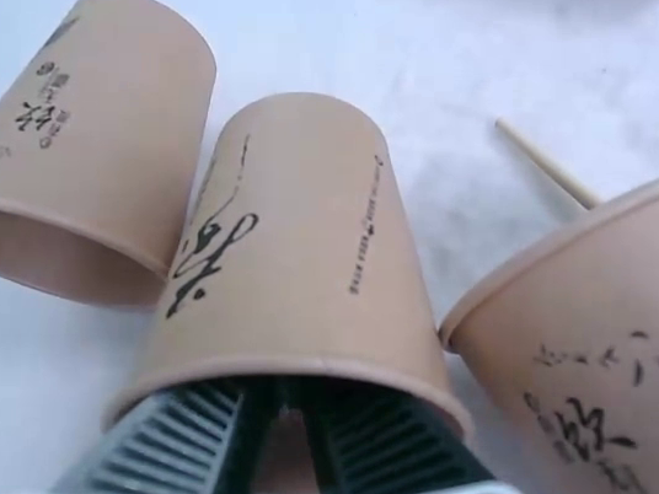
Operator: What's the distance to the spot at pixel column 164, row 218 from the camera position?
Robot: roughly 148mm
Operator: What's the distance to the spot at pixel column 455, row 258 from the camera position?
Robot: roughly 161mm
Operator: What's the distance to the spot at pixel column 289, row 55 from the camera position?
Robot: roughly 189mm
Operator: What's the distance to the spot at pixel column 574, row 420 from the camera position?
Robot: roughly 98mm
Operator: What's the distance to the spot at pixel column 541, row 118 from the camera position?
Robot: roughly 168mm
